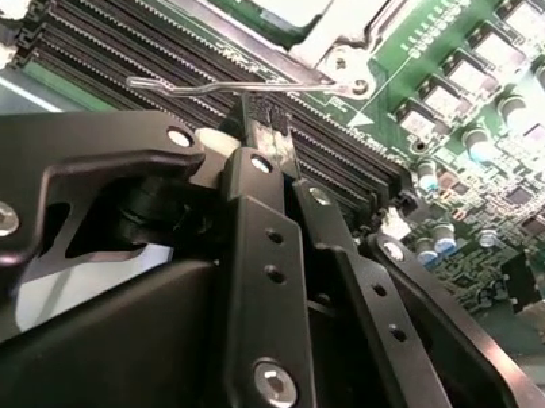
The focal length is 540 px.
From where the picture was taken, pixel column 23, row 183 is about eight centimetres away.
Seen from the camera, of pixel column 235, row 343 and pixel column 507, row 181 the further one is pixel column 507, row 181.
From the viewpoint of this photo, pixel column 365, row 243 is thirteen centimetres away.
The distance between the lens and pixel column 107, row 68 is eighteen centimetres.
The range from the camera to pixel column 528, row 118 is eighteen centimetres.
